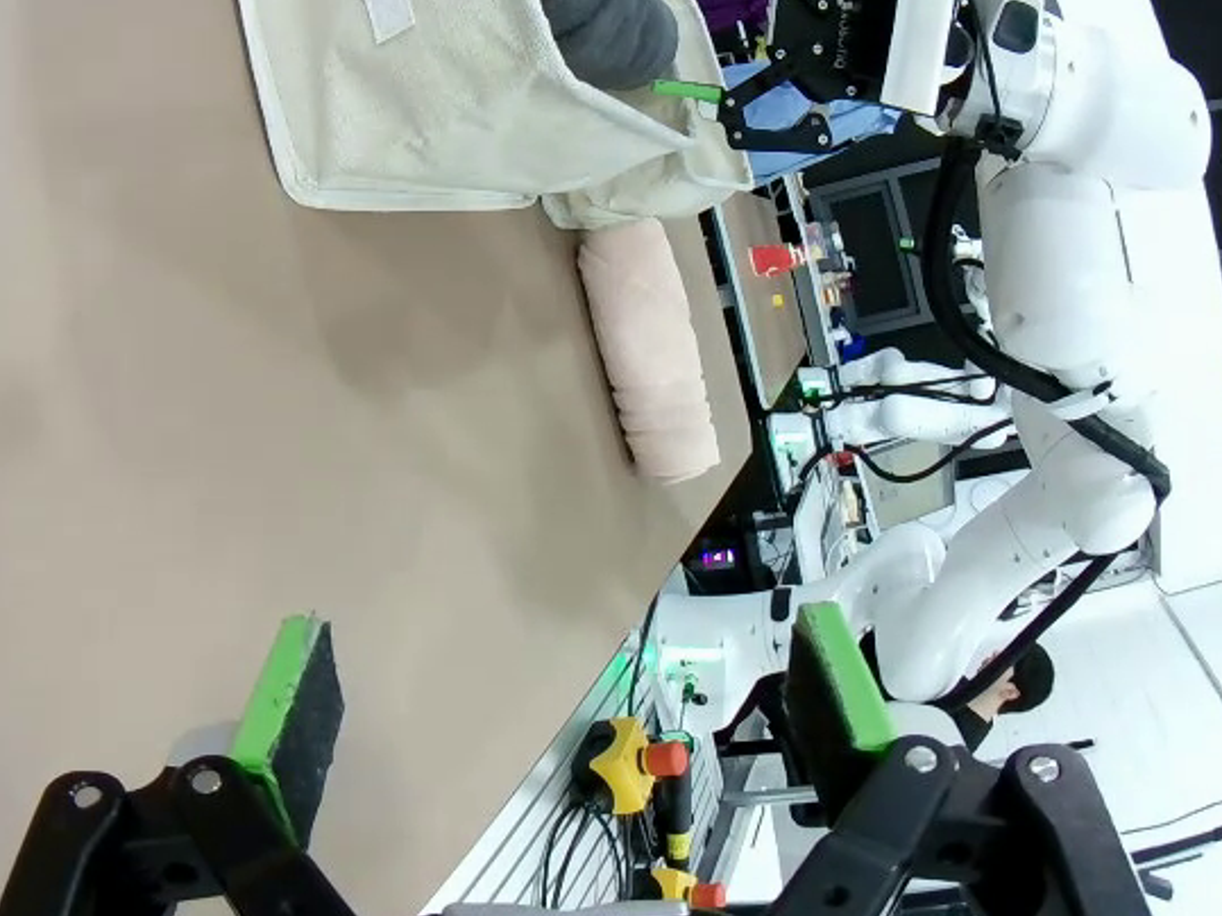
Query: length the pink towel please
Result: 209 mm
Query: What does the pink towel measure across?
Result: 78 mm
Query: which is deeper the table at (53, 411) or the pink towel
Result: the pink towel
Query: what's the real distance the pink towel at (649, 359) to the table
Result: 481 mm
